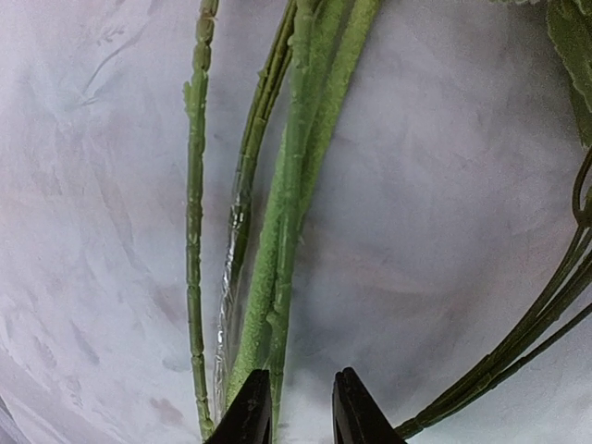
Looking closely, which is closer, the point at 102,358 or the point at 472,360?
the point at 472,360

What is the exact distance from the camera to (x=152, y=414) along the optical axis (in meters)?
0.128

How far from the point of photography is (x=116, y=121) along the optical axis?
0.110m

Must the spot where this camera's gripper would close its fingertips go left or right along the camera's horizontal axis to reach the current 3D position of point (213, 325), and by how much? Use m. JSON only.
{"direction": "left", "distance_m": 0.033}

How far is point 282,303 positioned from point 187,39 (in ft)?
0.333

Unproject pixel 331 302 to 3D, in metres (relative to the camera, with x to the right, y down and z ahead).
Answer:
(0.011, 0.026, 0.099)

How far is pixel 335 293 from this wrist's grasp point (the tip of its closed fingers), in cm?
3.1

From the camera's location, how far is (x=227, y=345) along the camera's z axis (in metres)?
0.110

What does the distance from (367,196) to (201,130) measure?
0.195 ft

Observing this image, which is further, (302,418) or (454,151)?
(302,418)

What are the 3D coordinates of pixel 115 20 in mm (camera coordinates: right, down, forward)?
(-82, -90, 105)

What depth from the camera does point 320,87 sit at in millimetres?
88

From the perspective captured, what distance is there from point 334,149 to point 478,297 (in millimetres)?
66

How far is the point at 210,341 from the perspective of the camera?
112 mm

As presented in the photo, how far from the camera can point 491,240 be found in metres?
0.085

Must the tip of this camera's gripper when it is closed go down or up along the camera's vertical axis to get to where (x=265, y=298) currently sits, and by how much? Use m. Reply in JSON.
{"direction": "up", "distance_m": 0.027}

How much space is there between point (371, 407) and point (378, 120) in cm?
7.9

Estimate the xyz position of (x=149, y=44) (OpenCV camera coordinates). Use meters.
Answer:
(-0.059, -0.070, 0.103)

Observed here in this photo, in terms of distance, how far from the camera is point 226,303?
0.352 ft

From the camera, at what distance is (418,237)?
0.090 metres

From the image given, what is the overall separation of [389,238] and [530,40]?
0.281 feet

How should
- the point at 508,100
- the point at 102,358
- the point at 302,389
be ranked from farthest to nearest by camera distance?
the point at 102,358, the point at 302,389, the point at 508,100

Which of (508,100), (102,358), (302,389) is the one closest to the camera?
(508,100)

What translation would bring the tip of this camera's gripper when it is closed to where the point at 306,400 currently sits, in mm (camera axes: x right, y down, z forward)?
(2, 16, 13)

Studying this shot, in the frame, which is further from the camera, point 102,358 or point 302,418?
point 102,358

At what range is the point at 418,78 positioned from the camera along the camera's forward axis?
0.085 metres

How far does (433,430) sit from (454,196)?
0.298 feet
